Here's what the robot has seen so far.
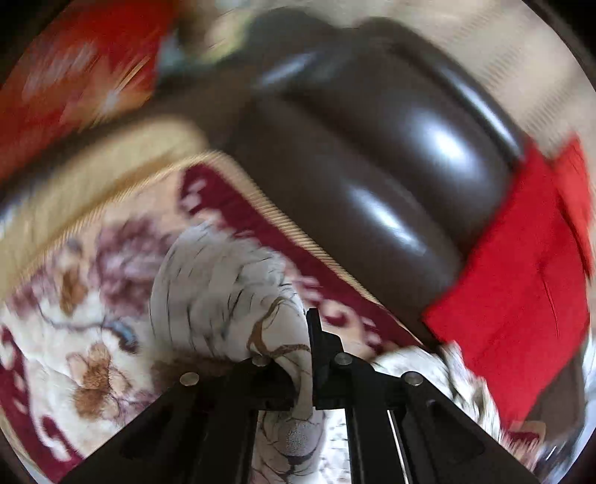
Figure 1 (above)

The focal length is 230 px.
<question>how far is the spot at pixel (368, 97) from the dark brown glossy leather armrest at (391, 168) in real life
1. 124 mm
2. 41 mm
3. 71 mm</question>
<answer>1. 124 mm</answer>
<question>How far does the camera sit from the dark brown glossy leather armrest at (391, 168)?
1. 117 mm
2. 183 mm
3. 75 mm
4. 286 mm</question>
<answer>4. 286 mm</answer>
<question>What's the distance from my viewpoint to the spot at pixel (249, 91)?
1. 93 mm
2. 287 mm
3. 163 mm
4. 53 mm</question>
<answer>2. 287 mm</answer>
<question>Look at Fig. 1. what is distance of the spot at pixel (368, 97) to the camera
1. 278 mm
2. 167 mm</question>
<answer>1. 278 mm</answer>
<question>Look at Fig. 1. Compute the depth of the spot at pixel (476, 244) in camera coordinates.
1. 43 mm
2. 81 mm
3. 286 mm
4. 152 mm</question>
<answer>3. 286 mm</answer>
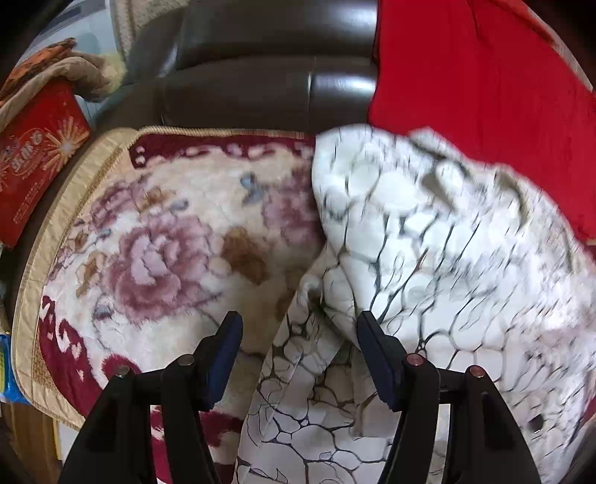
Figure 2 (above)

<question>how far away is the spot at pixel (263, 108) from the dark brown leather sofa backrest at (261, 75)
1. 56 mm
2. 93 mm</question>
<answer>1. 56 mm</answer>
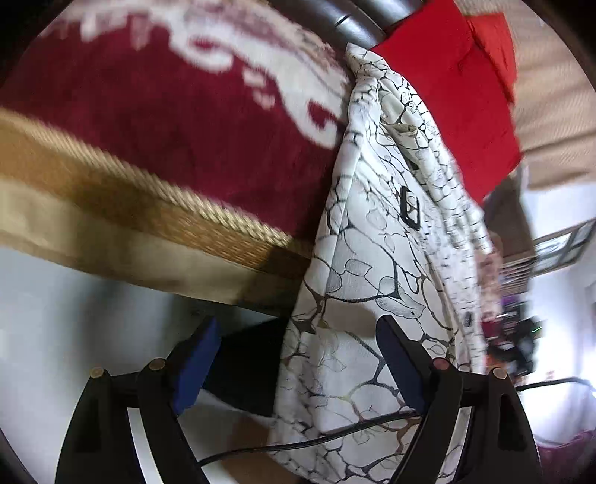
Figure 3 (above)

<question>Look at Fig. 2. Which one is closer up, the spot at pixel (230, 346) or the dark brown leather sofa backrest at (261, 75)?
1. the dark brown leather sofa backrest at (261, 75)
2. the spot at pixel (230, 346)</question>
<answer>2. the spot at pixel (230, 346)</answer>
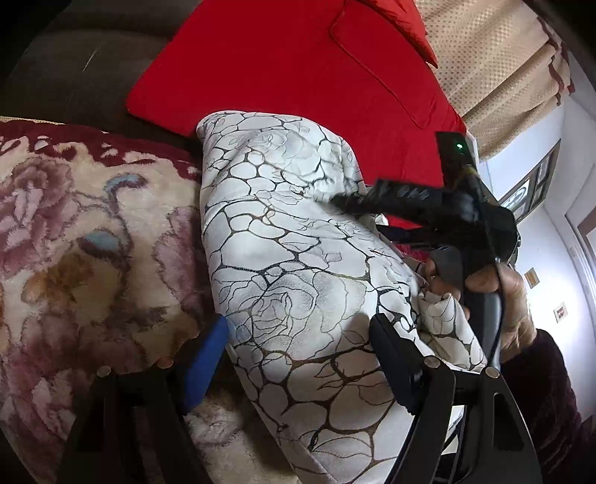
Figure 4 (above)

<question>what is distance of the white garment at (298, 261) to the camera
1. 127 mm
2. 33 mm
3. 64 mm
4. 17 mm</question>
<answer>1. 127 mm</answer>
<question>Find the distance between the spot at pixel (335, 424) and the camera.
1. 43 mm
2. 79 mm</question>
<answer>2. 79 mm</answer>
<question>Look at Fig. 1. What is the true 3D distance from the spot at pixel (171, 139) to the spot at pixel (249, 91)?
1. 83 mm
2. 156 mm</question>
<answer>2. 156 mm</answer>
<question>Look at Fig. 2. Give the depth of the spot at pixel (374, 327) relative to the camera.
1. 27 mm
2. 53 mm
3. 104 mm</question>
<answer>3. 104 mm</answer>
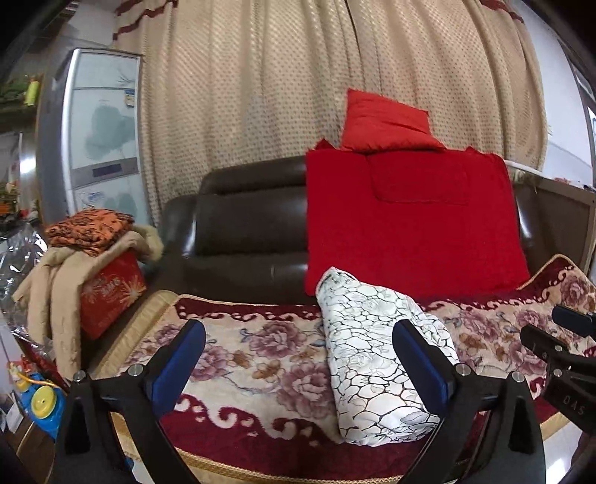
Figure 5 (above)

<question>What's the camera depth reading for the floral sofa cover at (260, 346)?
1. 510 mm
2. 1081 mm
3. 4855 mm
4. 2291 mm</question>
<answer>1. 510 mm</answer>
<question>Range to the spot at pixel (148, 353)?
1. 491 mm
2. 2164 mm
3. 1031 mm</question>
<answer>1. 491 mm</answer>
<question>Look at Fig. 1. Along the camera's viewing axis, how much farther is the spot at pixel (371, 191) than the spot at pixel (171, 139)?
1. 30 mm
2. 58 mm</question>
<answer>2. 58 mm</answer>
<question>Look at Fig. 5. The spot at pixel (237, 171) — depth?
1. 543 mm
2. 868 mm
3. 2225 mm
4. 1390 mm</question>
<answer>2. 868 mm</answer>
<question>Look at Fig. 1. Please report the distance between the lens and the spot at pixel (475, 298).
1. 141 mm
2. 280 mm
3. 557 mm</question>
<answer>2. 280 mm</answer>
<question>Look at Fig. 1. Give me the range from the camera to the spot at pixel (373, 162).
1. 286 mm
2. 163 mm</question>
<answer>1. 286 mm</answer>
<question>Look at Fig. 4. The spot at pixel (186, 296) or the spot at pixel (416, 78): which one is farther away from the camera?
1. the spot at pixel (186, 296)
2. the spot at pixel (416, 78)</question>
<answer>2. the spot at pixel (416, 78)</answer>
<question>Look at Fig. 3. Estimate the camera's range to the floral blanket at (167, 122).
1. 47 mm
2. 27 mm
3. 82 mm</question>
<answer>3. 82 mm</answer>
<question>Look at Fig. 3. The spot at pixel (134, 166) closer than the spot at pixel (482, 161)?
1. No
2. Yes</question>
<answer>2. Yes</answer>
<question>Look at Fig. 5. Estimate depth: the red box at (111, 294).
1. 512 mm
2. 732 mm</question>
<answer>1. 512 mm</answer>
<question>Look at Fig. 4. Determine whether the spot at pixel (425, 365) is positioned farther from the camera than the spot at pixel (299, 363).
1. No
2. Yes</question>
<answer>1. No</answer>
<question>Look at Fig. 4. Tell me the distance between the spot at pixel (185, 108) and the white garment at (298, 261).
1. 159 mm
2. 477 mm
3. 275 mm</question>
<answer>3. 275 mm</answer>
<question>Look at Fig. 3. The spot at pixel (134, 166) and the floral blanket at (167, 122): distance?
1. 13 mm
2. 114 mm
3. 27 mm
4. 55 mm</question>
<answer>3. 27 mm</answer>
